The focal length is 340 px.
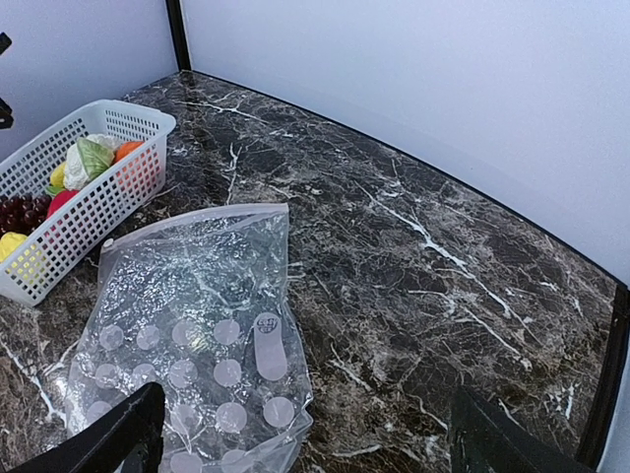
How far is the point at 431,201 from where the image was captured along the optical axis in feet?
1.492

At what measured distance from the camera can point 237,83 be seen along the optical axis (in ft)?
2.548

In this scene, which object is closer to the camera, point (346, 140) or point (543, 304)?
point (543, 304)

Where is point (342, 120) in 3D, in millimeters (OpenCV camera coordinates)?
(70, -224, 623)

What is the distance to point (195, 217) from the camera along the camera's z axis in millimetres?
396

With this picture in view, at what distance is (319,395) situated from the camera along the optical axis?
11.20 inches

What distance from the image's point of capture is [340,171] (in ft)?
1.635

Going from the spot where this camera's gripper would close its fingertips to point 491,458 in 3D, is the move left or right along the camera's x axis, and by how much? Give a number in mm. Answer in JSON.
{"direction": "right", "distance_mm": 49}

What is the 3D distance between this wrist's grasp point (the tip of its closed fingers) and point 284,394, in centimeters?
18.6

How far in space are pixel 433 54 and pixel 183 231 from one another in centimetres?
42.6

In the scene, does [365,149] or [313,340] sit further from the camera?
[365,149]

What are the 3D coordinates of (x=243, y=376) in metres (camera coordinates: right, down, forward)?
(-0.053, 0.119, 0.267)

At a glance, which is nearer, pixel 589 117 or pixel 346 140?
pixel 589 117

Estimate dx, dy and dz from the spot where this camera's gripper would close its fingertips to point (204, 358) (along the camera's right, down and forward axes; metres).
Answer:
(-0.090, 0.055, 0.182)

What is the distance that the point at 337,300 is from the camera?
13.92 inches

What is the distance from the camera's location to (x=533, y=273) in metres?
0.367

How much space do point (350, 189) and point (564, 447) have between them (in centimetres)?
42.2

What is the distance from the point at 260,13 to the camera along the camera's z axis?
1.949 ft

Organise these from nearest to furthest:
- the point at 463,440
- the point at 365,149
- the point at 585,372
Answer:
the point at 463,440, the point at 585,372, the point at 365,149

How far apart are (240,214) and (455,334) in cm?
27.6

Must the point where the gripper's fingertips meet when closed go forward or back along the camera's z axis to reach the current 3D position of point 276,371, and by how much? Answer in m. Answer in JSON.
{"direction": "forward", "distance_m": 0.179}

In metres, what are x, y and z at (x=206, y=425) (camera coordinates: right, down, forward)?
(-0.081, 0.152, 0.237)

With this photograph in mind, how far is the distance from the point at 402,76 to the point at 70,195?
0.521 metres

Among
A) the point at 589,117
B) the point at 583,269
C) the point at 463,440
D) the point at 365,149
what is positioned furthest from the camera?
the point at 365,149

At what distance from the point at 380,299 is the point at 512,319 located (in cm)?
15.9

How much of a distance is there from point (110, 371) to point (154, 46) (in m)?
0.885

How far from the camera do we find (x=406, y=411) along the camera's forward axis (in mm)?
271
